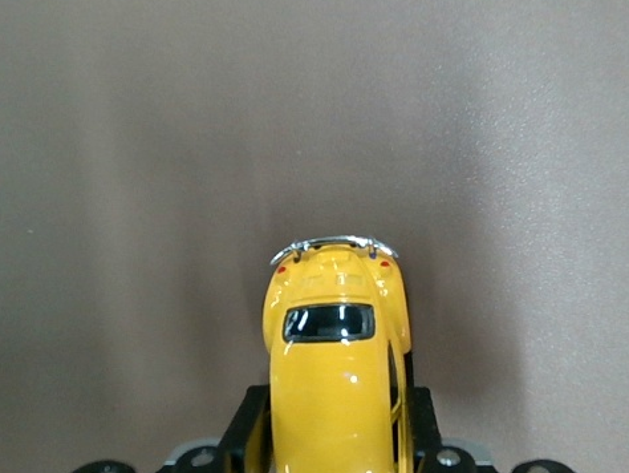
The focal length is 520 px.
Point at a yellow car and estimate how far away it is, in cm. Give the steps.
Pixel: (335, 307)
Endpoints: (271, 386), (405, 383)
Apparent size = sqrt((405 - 271)**2 + (386 - 383)**2) = 134 px
Real size ~ 3.9 cm
Distance = focal length * real size / apparent size = 520 * 3.9 / 134 = 15.1 cm
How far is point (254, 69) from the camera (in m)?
0.171
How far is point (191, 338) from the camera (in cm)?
17.7
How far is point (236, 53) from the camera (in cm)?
17.1
